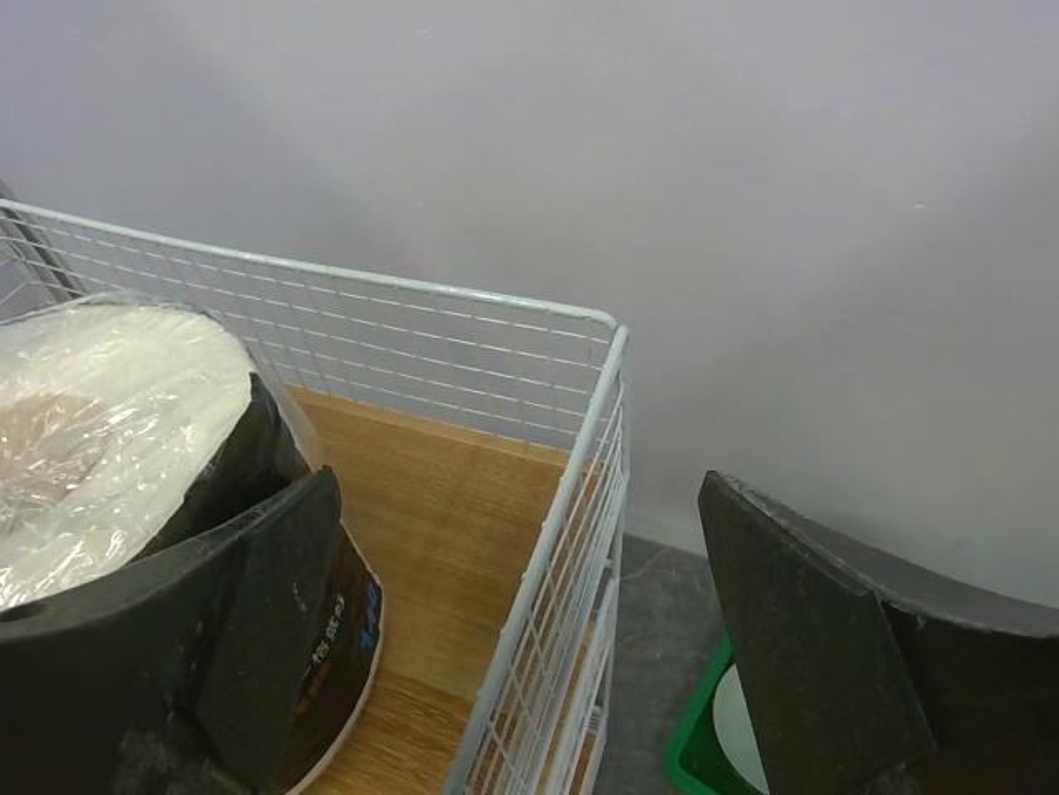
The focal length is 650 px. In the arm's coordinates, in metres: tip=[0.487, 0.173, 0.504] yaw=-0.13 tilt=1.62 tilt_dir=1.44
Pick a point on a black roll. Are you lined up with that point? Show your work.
Black roll: pixel (116, 431)
Spot straight below the gripper: (537, 629)
Error right in the image ≈ -0.077 m
Error up in the image ≈ -0.004 m
Image right, in the arm's axes = (cos(yaw), sin(yaw)) = (cos(-0.13), sin(-0.13)) = (0.992, -0.130)
Image up, in the arm's axes = (-sin(yaw), cos(yaw)) = (0.130, 0.992)
Move = error right × image right + error up × image up = -0.077 × (0.992, -0.130) + (-0.004) × (0.130, 0.992) = (-0.077, 0.006) m
Target = tip + move = (0.487, 0.173) + (-0.077, 0.006) = (0.410, 0.179) m
Length of the move = √((-0.077)² + 0.006²) = 0.077 m
Lined up (within 0.02 m)? 0.077 ≥ 0.02, so no
